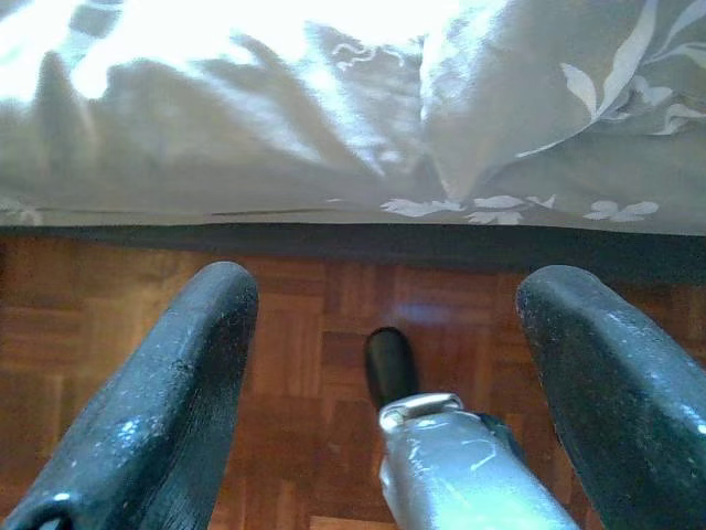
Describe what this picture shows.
Two dark gripper fingers point toward a shiny, pale fabric with a leaf pattern, above a brown parquet floor where a silver object with a black tip is visible between the fingers.
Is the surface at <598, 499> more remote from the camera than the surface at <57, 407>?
No.
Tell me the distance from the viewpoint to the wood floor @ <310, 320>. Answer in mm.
734
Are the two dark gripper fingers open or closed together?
The gripper fingers are open, with a wide gap between them.
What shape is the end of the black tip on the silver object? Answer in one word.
Rounded
